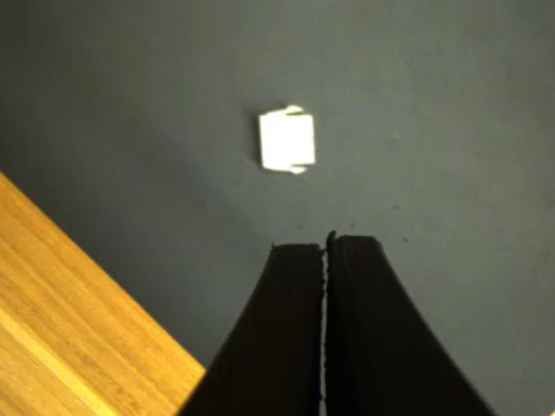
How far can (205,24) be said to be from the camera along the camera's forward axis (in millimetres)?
356

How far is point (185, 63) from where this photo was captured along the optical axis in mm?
356

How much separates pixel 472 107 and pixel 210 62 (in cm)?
11.4

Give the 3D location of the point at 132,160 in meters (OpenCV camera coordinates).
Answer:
(-0.058, -0.019, 0.358)

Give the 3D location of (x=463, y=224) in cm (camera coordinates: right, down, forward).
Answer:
(8.1, 0.7, 38.5)

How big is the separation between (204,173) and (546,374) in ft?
0.577

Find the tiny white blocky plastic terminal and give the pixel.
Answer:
[286, 139]

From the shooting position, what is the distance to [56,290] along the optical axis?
1.163ft

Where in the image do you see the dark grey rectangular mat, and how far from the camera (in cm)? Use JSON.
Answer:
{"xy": [401, 78], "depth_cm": 37.2}

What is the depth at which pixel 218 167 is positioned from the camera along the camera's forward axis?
36.3 cm

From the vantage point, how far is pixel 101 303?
358 mm

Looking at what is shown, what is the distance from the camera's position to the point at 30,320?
0.354m

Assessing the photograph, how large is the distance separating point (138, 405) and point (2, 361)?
55mm

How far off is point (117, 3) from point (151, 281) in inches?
4.37

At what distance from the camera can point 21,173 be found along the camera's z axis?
34.8 cm

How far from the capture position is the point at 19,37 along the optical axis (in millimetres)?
345
